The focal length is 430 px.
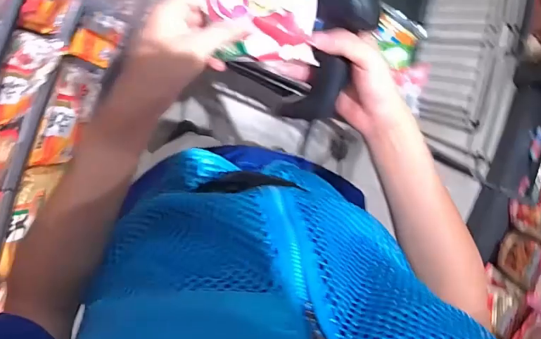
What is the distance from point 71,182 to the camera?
0.326 meters

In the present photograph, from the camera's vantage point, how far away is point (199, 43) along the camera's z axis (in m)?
0.338

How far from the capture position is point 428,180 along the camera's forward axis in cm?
39.9

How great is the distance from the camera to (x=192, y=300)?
0.843 feet

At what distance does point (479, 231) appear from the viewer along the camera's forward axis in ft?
4.937

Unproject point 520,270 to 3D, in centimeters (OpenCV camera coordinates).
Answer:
(88.3, 36.3, 128.2)

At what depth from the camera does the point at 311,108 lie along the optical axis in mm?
441

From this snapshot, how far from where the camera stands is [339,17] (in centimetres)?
37.9

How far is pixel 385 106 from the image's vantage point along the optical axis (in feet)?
1.284

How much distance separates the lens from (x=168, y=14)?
341 mm
